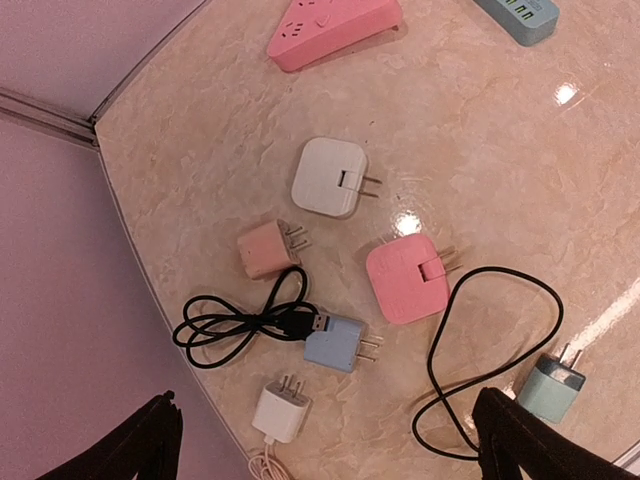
**If a person has spotted the small white plug at column 283, row 407, is looking leftward in the picture the right advice for finding the pink plug at column 407, row 270?**
No.

**To line the pink plug at column 407, row 270 up horizontally with the small white plug at column 283, row 407 in the image, which way should it slide, left or right?**
Left.

